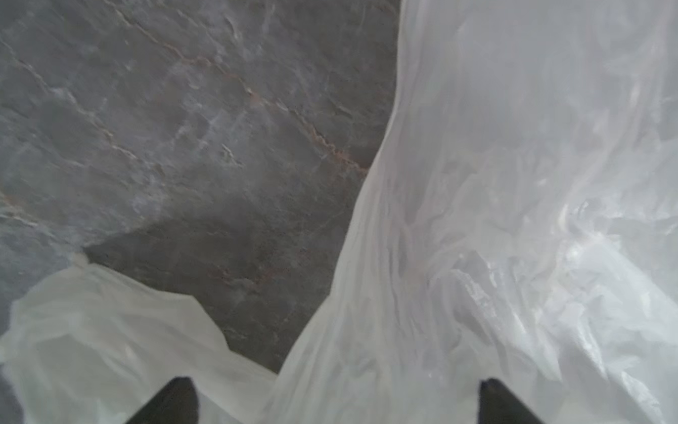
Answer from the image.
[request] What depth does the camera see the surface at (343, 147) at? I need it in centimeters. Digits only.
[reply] 13.2
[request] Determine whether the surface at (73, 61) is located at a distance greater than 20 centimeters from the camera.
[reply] No
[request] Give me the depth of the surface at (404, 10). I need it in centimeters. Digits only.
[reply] 12.9
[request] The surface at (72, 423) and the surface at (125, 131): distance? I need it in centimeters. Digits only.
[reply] 9.2
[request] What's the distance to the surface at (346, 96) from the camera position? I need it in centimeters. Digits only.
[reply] 12.9
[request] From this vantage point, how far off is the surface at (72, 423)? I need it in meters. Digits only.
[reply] 0.112
